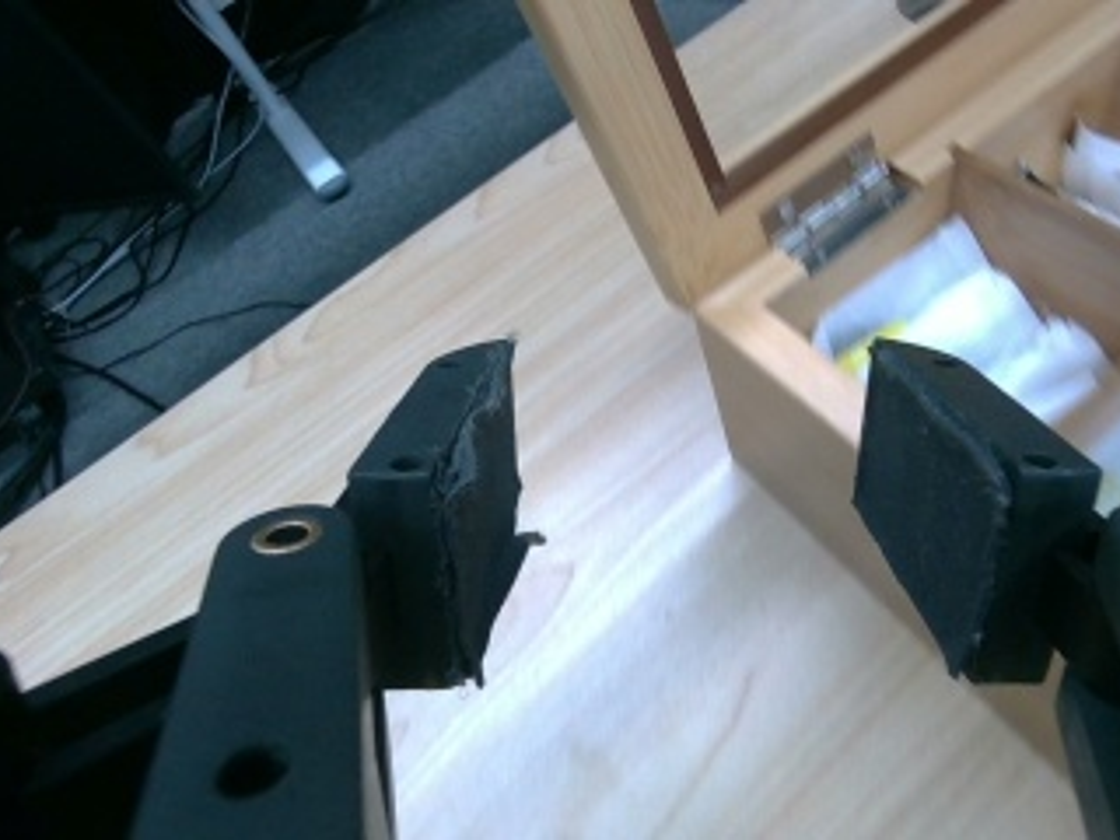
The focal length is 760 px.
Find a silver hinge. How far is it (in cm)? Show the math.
Pixel: (855, 190)
Opposite edges: (814, 180), (857, 235)
Size in the image = √((857 − 814)² + (235 − 180)²) = 70 px
Physical size ≈ 1.8 cm
Distance = focal length × physical size / size in the image = 760 × 1.8 / 70 = 19.5 cm
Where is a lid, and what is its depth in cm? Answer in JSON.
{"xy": [698, 197], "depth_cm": 17.7}
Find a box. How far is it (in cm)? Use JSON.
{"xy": [943, 113], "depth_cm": 20.1}
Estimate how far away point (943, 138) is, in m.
0.197
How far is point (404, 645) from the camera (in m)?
0.082
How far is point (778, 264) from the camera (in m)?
0.188
